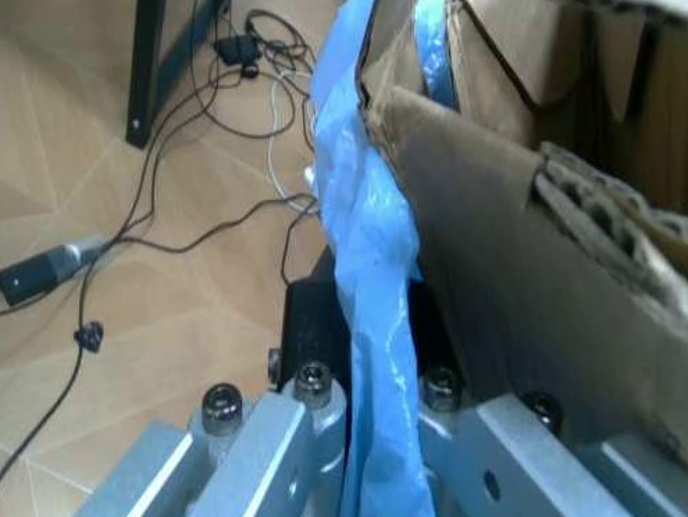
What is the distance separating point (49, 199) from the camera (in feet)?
3.182

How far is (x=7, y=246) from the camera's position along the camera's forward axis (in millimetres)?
874

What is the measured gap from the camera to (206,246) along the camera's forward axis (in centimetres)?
109.3

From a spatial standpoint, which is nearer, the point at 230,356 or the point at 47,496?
the point at 47,496

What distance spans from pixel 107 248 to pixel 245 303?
319 millimetres

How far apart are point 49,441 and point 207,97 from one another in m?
0.888

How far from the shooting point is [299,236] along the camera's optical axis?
1.248 m

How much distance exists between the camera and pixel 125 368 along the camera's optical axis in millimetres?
857

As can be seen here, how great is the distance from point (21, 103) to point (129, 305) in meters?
0.524

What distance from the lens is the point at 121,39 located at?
1349 mm

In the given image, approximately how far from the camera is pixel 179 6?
1.553 m

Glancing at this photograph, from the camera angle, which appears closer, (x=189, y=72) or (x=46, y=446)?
(x=46, y=446)

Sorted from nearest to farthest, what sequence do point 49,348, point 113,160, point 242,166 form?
1. point 49,348
2. point 113,160
3. point 242,166

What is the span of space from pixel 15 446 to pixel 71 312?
0.219 m

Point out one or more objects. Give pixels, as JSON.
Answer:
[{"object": "puffy blue bag", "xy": [371, 268]}]

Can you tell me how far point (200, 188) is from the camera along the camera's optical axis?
1182 millimetres

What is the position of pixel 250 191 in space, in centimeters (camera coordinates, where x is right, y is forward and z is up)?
(-26.4, 125.4, 14.0)

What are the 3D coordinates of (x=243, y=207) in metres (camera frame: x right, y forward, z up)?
(-0.274, 1.212, 0.101)
